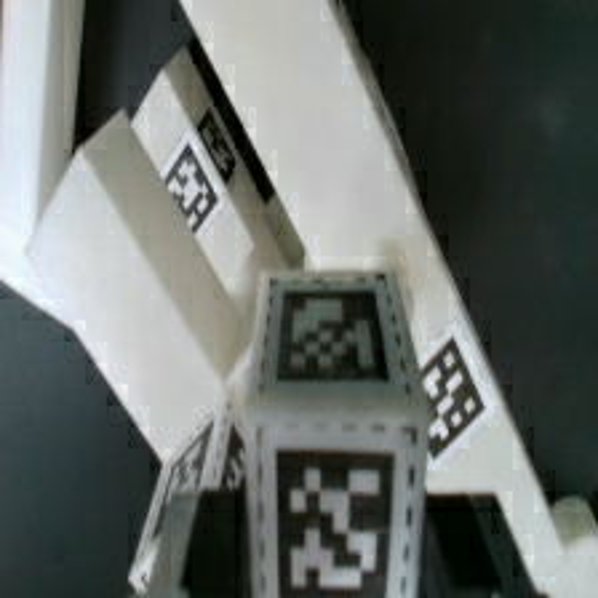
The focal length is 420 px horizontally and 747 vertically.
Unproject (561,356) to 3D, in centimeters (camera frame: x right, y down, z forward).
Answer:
(14.6, 2.0, 23.9)

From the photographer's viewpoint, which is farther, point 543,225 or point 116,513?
point 116,513

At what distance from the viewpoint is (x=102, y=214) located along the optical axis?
12.3 centimetres

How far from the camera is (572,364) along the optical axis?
0.786 feet

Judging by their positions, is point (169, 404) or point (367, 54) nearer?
point (169, 404)

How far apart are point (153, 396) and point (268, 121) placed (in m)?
0.064

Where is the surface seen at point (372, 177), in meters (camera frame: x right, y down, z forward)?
(0.020, -0.019, 0.119)

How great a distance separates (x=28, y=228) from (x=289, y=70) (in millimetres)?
170

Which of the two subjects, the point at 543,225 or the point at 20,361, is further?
the point at 20,361

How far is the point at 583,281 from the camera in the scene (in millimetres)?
227

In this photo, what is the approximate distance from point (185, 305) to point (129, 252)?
0.062 ft

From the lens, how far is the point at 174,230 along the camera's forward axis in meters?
0.143

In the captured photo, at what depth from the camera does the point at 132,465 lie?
27.4cm

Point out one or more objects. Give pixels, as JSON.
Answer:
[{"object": "square leg", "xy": [327, 441]}]

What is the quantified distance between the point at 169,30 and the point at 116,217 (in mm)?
102

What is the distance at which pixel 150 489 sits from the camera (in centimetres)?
27.8

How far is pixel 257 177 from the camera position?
0.715 ft

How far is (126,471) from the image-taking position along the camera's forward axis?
27.5 cm
